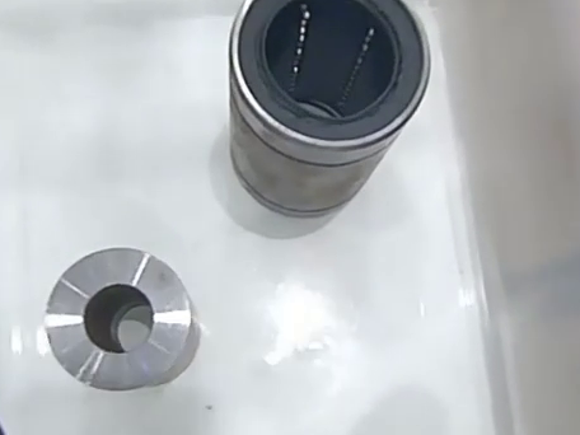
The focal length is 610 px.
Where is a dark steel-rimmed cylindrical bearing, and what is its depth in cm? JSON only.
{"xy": [327, 50], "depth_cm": 17.6}
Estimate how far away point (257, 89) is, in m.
0.151
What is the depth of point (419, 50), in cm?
15.5
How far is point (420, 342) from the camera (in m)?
0.218
